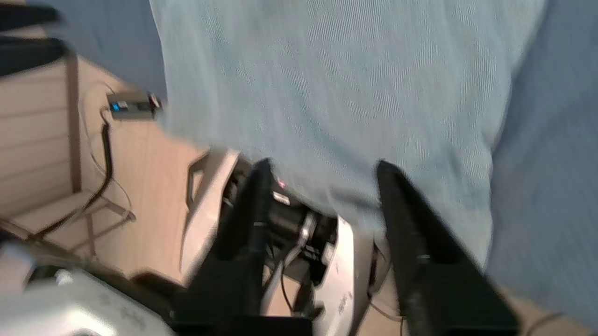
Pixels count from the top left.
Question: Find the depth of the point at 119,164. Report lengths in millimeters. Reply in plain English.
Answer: The z-distance from the camera to the point at 119,164 is 1356 mm.

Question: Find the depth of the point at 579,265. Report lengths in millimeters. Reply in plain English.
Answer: The z-distance from the camera to the point at 579,265 is 241 mm.

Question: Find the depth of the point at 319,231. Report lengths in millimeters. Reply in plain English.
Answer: The z-distance from the camera to the point at 319,231 is 797 mm.

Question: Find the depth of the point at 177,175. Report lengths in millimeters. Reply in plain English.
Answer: The z-distance from the camera to the point at 177,175 is 1238 mm.

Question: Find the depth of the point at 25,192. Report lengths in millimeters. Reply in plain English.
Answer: The z-distance from the camera to the point at 25,192 is 1243 mm.

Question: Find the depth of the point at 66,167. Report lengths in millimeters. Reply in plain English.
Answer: The z-distance from the camera to the point at 66,167 is 1369 mm.

